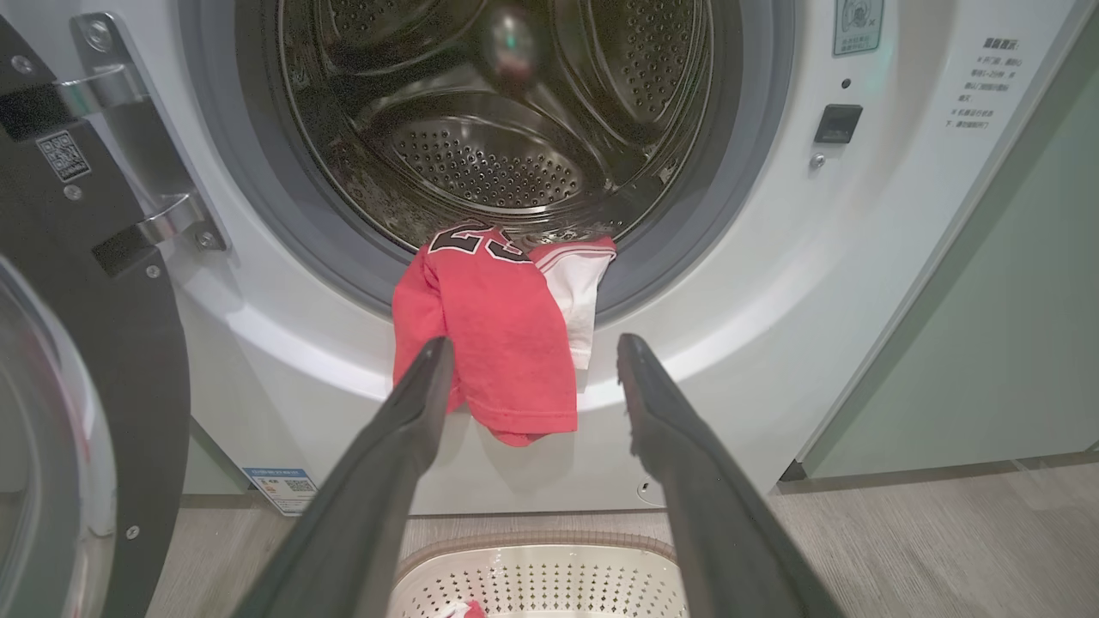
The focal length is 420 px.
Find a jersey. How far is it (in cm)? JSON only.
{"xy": [499, 343], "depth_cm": 31.9}
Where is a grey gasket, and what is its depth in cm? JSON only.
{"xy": [275, 206], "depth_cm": 27.4}
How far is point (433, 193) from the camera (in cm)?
65.7
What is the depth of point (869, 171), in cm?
25.7
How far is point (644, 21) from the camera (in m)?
0.523
